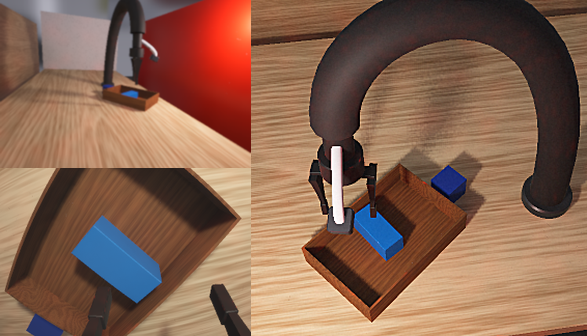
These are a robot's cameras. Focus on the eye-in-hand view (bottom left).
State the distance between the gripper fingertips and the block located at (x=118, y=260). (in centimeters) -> 6.9 centimeters from the fingertips.
